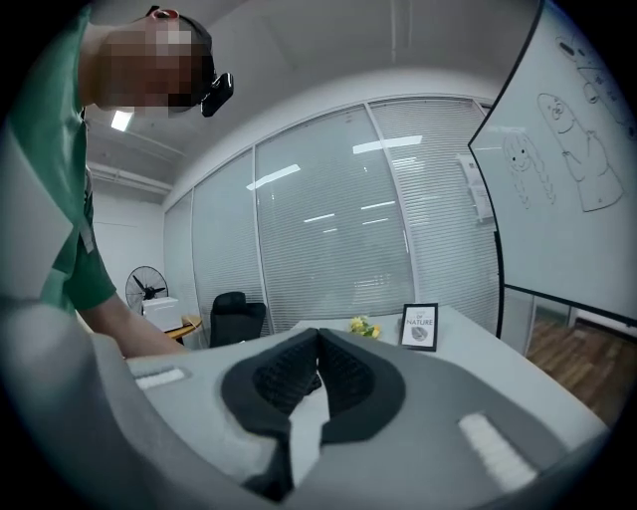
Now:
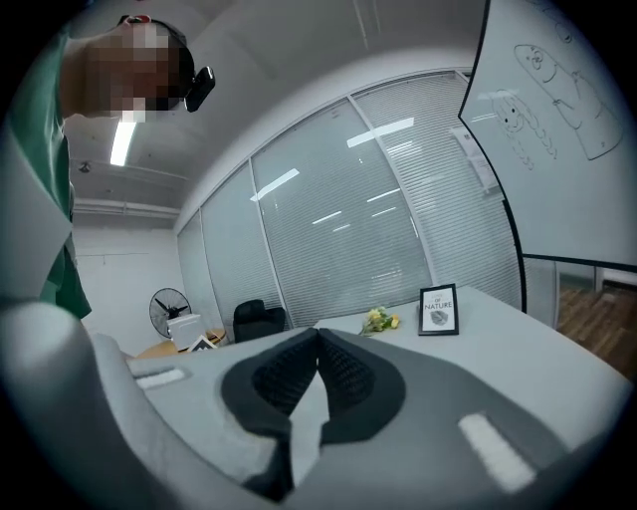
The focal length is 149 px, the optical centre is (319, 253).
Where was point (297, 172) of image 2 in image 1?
[298, 168]
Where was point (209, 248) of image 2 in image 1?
[196, 231]
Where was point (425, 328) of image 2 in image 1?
[405, 342]
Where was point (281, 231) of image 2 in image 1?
[273, 225]
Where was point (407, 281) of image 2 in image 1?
[390, 294]
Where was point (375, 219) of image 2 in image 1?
[367, 227]
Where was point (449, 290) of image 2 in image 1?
[432, 308]
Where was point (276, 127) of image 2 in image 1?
[285, 118]
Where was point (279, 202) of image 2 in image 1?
[275, 194]
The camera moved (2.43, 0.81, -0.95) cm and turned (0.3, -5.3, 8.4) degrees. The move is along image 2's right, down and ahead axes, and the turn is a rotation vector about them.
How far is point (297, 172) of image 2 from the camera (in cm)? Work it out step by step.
In image 1: (298, 168)
Lens distortion: too large to triangulate
Estimated depth ≈ 113.8 cm
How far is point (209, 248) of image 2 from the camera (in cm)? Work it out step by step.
In image 1: (196, 231)
Lens distortion: too large to triangulate
Estimated depth ≈ 166.9 cm
